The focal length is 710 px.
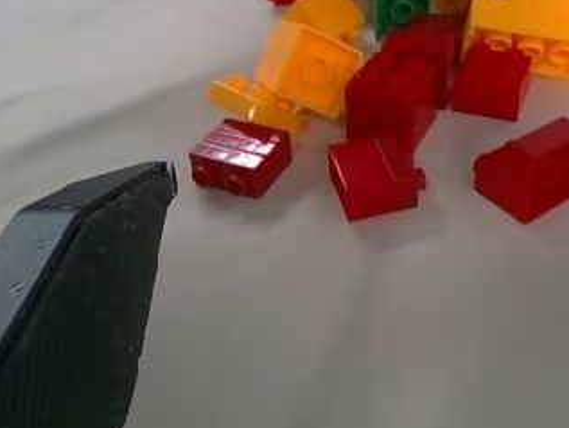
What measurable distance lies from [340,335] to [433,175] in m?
0.09

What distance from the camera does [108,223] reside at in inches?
3.26

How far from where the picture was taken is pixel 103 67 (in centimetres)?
38.2

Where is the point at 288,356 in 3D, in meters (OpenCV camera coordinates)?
(0.002, 0.044, 0.227)

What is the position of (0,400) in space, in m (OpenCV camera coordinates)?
(-0.023, 0.015, 0.063)

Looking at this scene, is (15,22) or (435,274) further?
(15,22)

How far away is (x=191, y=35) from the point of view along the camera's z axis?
15.83 inches

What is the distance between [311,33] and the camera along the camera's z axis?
28.7cm

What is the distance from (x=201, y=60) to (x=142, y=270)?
0.977ft

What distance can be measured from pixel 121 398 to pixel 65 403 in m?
0.01

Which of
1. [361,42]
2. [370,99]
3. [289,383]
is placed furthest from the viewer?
[361,42]

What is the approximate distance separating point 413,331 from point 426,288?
0.062ft

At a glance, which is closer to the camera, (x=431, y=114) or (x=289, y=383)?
(x=289, y=383)

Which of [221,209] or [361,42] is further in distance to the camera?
[361,42]

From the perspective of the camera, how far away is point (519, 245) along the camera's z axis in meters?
0.25

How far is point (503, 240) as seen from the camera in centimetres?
25.1

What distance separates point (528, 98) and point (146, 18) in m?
0.23

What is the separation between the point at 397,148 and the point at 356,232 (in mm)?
38

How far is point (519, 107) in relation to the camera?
300mm

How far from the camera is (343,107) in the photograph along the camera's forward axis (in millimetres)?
304

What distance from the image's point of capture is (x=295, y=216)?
0.900 ft

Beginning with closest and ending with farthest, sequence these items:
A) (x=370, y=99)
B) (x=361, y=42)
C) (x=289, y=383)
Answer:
(x=289, y=383), (x=370, y=99), (x=361, y=42)

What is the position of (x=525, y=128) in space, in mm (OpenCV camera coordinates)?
(105, -37, 299)
